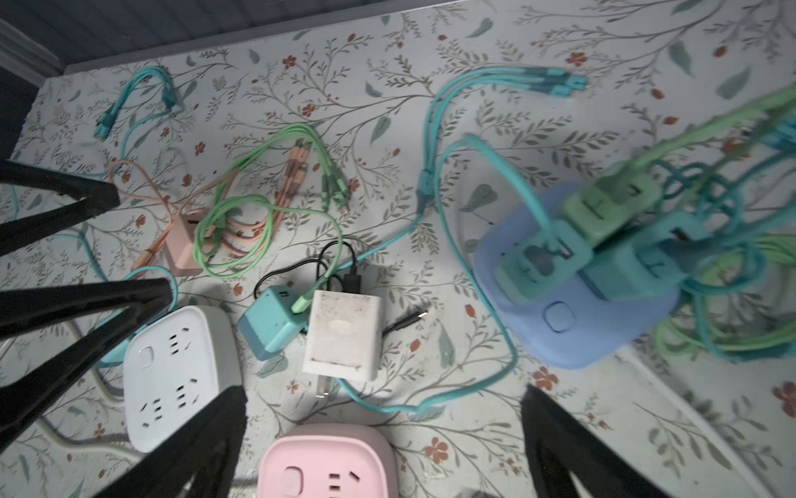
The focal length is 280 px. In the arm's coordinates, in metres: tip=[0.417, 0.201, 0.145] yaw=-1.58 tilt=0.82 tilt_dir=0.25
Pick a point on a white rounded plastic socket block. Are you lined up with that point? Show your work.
White rounded plastic socket block: pixel (180, 365)
Where the gripper would land if it went straight down: (426, 366)
Offset right in the picture ≈ -0.207 m
Offset up in the picture ≈ -0.001 m
Picture right, in the arm's axes = (cos(yaw), sin(yaw)) = (cos(-1.58), sin(-1.58)) = (-0.009, -1.000)
Picture up, in the arm's axes = (-sin(yaw), cos(yaw)) = (1.000, -0.009)
Move = offset right * picture right + offset up * picture up = -0.207 * (-0.009, -1.000) + (-0.001) * (1.000, -0.009) = (0.001, 0.207) m
New position = tip + move = (0.417, 0.201) + (0.001, 0.207) = (0.418, 0.408) m
Length of the move = sqrt(0.001^2 + 0.207^2) = 0.207 m
Lined up (within 0.02 m)? 0.207 >= 0.02, so no
